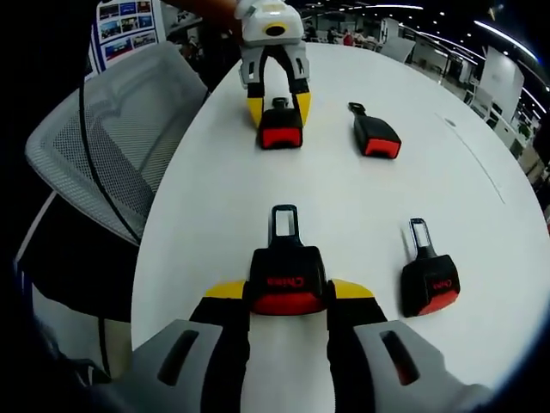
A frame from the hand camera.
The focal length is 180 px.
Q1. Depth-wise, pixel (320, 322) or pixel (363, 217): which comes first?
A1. pixel (320, 322)

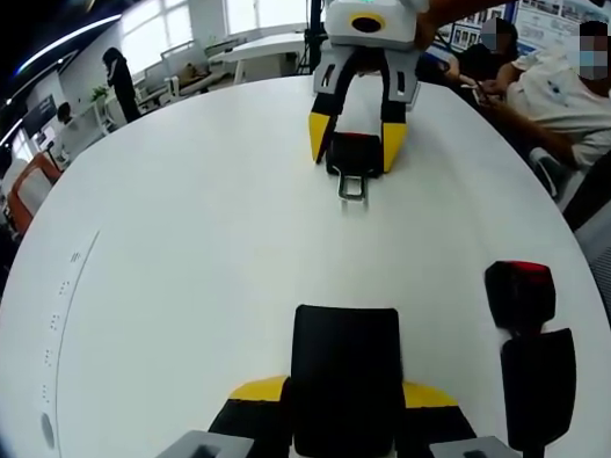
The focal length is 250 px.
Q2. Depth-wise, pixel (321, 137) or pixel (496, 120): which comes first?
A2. pixel (321, 137)

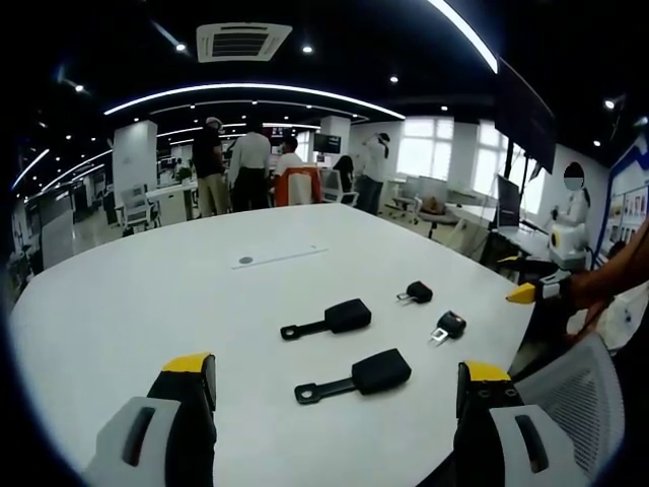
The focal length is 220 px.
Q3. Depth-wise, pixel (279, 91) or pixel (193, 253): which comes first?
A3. pixel (193, 253)

